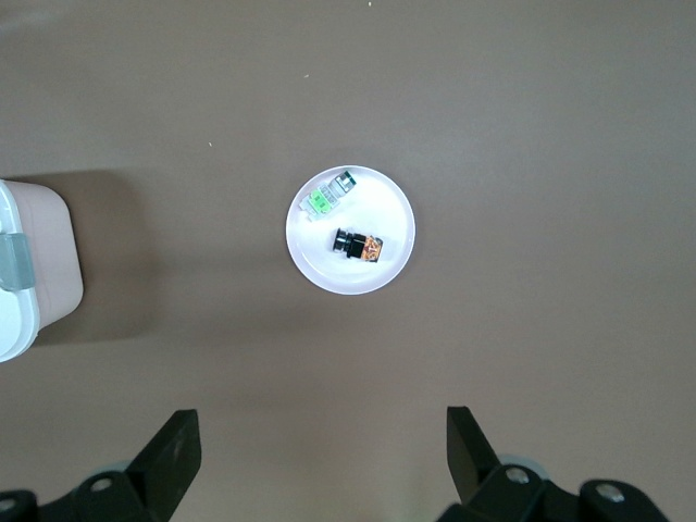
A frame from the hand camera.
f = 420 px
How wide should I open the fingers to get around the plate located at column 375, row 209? around 18.6 cm
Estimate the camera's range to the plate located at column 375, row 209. around 61.3 cm
